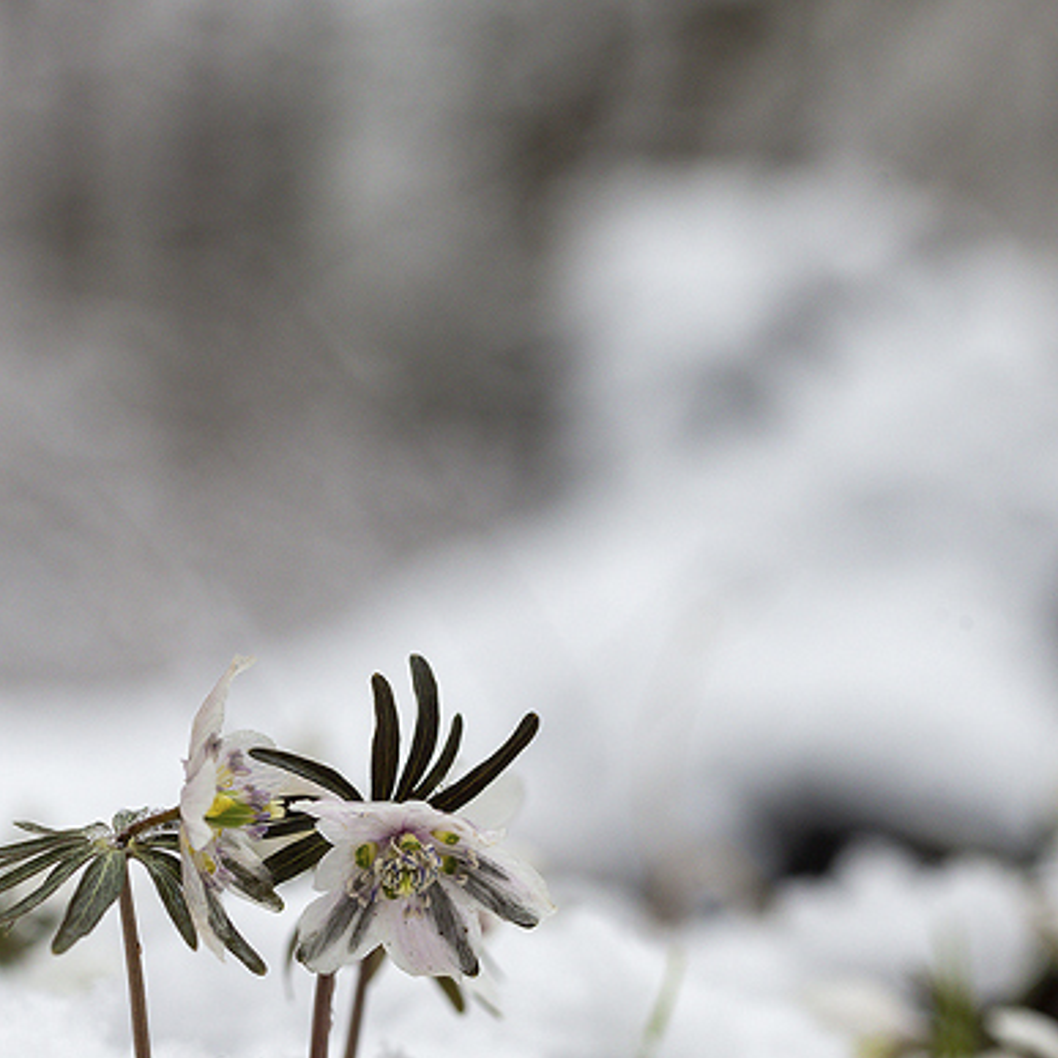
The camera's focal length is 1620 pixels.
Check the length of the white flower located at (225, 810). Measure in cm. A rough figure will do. 2
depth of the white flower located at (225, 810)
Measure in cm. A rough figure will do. 12
